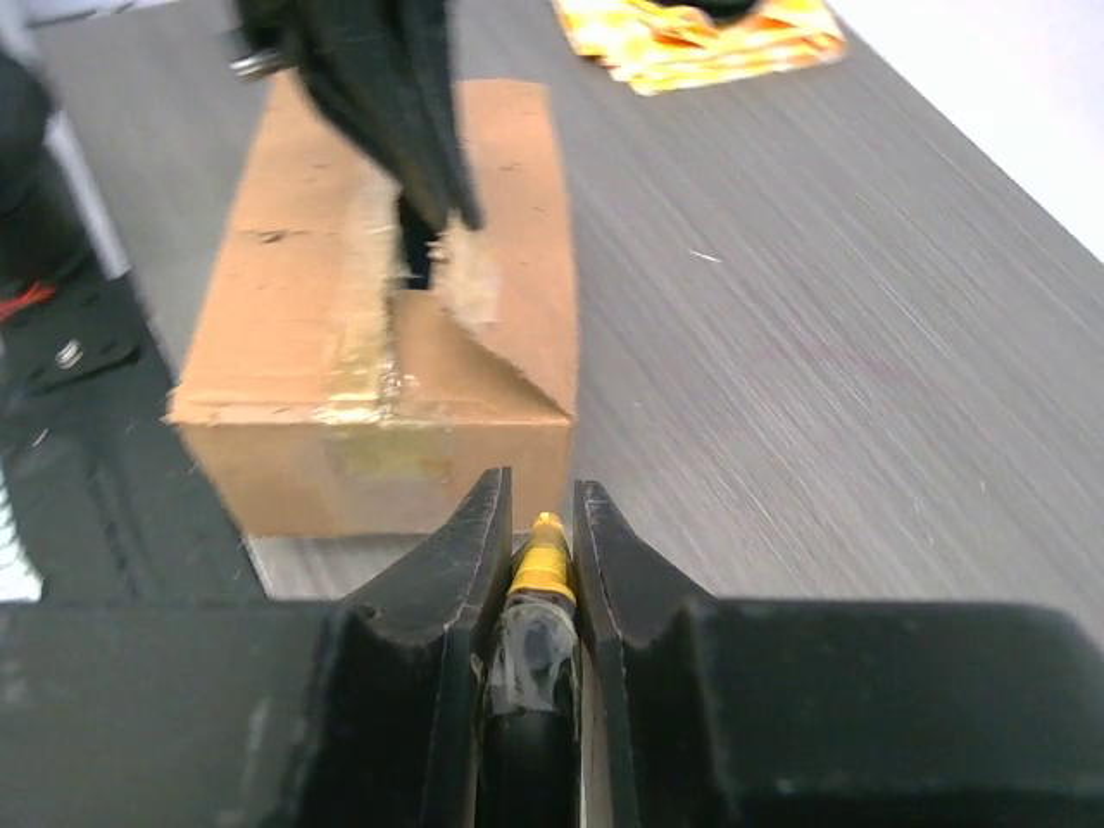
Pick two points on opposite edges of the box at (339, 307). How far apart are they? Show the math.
Real size ~ 15.7 cm
Opposite edges: (206, 305), (575, 311)
Size in pixels = sqrt((575 - 206)**2 + (311 - 305)**2) = 369 px
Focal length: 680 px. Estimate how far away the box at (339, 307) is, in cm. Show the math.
Depth = focal length * real size / size in pixels = 680 * 15.7 / 369 = 28.9 cm
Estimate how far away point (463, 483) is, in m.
0.305
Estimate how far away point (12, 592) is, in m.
0.346
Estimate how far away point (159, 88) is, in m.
0.508
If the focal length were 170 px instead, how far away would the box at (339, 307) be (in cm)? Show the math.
Depth = focal length * real size / size in pixels = 170 * 15.7 / 369 = 7.2 cm
